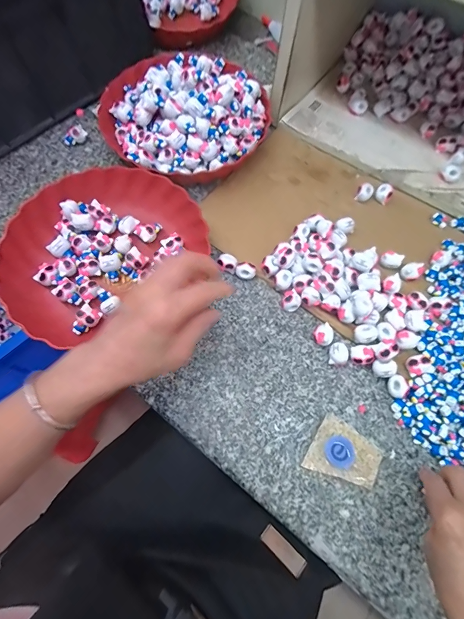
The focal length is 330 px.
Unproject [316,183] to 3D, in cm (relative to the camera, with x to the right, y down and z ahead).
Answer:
(12.7, -18.9, 49.5)

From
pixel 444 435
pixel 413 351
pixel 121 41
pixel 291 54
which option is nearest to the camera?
pixel 444 435

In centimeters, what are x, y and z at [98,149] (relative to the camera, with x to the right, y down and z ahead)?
(-21.0, -25.1, 52.2)

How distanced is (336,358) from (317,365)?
0.03 metres

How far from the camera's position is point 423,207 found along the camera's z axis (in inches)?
18.61

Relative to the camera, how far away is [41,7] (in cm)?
40.9

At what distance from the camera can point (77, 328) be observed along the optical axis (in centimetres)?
39.7

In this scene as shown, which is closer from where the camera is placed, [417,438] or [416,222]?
[417,438]

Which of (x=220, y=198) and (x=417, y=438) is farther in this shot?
(x=220, y=198)

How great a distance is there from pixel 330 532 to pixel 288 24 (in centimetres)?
58.0

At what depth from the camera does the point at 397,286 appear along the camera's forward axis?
1.341 feet

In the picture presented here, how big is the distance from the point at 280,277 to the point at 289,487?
9.24 inches

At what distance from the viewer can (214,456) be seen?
0.36 metres

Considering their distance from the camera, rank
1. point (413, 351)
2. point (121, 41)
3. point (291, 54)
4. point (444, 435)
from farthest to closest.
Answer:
point (121, 41)
point (291, 54)
point (413, 351)
point (444, 435)

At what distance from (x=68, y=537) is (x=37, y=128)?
0.58 meters

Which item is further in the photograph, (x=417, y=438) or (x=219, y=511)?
(x=219, y=511)

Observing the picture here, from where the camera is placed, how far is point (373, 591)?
320 mm

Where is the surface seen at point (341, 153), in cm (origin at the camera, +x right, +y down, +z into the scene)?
(16.7, -23.8, 50.4)

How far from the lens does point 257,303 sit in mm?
427

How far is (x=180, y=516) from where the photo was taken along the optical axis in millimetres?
442

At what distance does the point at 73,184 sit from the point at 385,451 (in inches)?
19.66

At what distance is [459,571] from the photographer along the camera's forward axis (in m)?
0.25

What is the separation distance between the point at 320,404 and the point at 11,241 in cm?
41.8
